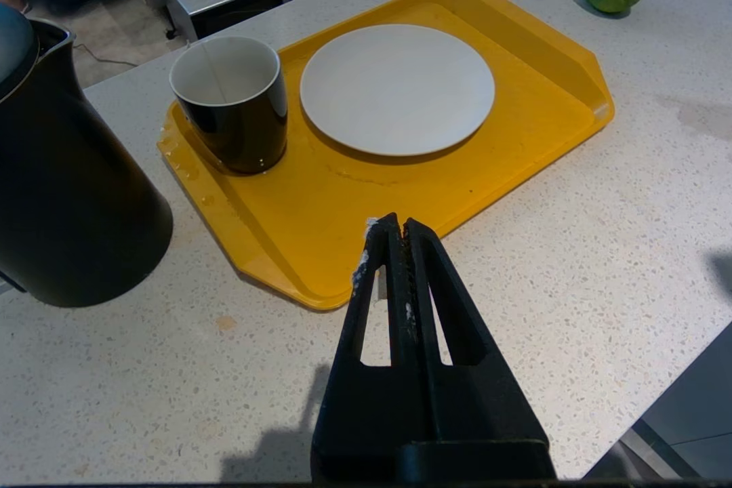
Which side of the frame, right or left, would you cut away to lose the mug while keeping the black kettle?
Right.
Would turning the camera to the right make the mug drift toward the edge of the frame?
Yes.
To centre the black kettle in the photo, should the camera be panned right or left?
Left.
